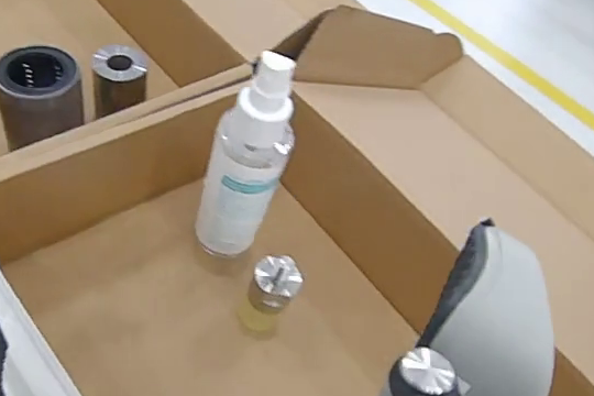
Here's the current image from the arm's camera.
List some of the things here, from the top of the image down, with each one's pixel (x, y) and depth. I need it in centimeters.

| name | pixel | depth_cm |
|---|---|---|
| dark metal cylinder | [120, 72] | 35.1 |
| clear spray bottle | [253, 142] | 26.0 |
| small glass vial | [276, 279] | 27.9 |

